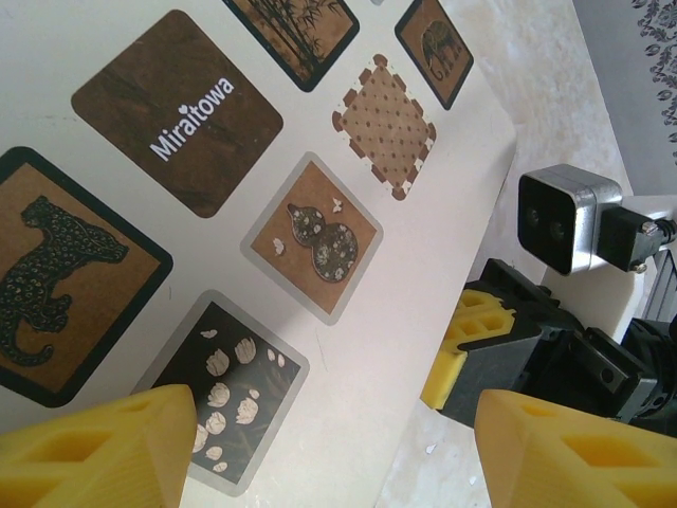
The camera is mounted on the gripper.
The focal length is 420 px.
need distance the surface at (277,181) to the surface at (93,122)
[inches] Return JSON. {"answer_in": 1.8}
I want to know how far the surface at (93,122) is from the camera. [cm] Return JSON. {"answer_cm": 8.9}
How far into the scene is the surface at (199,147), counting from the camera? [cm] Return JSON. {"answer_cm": 10.3}
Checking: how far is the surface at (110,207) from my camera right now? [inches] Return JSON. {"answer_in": 3.5}
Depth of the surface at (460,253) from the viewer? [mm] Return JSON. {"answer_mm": 167}
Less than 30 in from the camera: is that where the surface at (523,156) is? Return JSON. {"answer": true}
